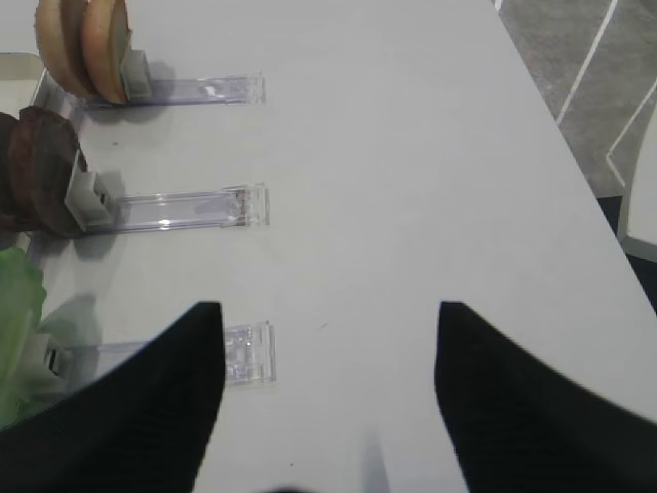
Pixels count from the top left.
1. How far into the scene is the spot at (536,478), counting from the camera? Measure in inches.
2.8
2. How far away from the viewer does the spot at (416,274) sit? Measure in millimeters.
355
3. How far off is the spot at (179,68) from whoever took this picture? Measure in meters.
0.487
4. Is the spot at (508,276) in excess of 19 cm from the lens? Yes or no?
yes
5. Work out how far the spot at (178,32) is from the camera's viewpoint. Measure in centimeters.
51.9
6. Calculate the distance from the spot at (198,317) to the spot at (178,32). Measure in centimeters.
48.7
